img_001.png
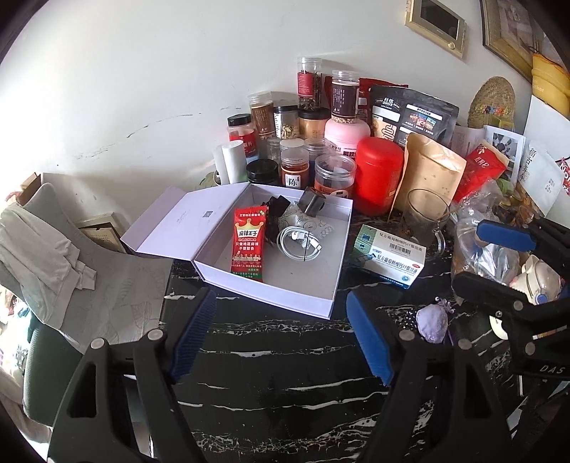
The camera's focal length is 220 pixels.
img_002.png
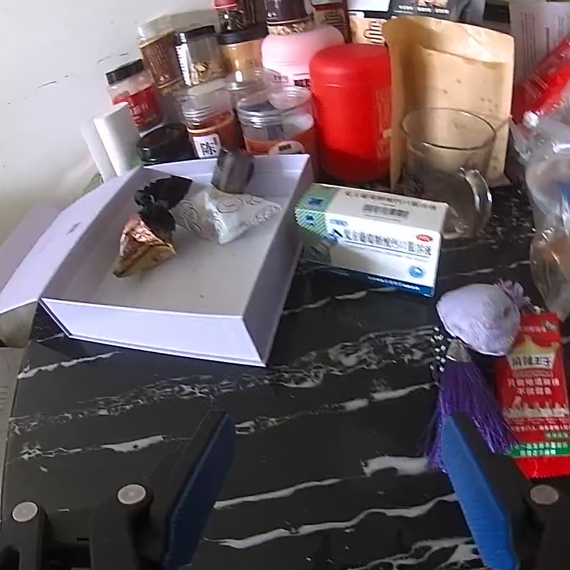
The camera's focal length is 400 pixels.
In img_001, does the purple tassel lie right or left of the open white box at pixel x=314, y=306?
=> Right.
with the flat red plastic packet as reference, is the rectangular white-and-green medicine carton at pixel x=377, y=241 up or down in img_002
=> Up.
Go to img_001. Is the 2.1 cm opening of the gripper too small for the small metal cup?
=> Yes.
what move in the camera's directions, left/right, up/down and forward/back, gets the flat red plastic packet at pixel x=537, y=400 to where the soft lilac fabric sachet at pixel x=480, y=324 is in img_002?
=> 5 cm to the left / 6 cm up / 2 cm forward.
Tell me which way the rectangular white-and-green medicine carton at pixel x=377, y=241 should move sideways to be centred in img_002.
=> Left.
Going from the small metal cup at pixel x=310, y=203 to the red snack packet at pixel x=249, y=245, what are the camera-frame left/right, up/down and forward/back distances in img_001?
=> 12 cm to the left / 8 cm down / 4 cm back.
